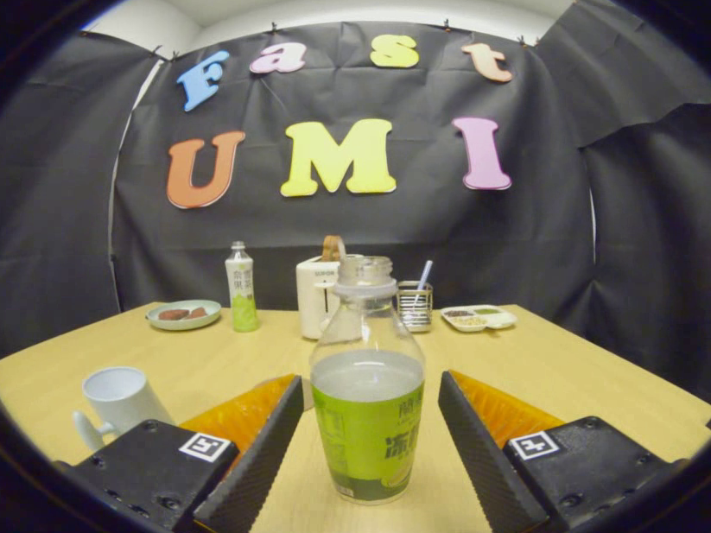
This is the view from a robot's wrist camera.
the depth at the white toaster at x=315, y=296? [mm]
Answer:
494
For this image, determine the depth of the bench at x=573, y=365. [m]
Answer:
0.290
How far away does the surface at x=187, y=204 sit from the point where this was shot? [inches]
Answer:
30.8
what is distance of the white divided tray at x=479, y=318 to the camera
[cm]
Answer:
54.2
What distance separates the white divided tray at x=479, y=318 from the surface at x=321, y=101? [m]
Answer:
0.870
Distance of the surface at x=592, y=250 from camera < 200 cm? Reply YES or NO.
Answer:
YES
